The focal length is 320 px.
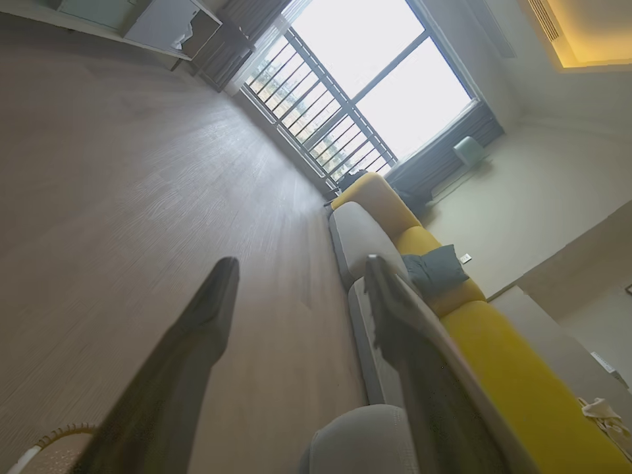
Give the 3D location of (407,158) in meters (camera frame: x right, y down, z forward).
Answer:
(1.005, -0.868, 3.539)

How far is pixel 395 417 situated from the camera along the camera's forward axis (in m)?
0.679

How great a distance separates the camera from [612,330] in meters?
1.765

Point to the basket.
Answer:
(52,445)

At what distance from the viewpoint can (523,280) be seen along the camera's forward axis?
207.7 cm

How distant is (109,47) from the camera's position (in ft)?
5.286

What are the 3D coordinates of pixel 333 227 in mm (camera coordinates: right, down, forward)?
(136, -78, 2573)

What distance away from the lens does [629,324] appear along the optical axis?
5.665 feet

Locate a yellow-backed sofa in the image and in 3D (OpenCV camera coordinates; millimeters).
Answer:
(517, 368), at (909, 596, 1459)

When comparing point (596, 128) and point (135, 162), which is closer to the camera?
point (135, 162)

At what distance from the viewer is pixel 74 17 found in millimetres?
1063

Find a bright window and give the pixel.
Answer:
(365, 79)

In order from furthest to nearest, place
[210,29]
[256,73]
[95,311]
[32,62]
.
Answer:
[256,73] > [210,29] > [32,62] > [95,311]

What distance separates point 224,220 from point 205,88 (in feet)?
5.805

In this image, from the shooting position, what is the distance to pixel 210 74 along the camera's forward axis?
2.780 meters

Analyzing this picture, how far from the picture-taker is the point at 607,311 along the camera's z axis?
1.846 metres

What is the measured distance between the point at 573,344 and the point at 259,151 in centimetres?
237.9

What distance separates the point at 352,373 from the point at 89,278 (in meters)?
1.061

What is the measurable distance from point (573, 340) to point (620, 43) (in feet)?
6.522

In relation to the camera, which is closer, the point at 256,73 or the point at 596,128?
the point at 596,128
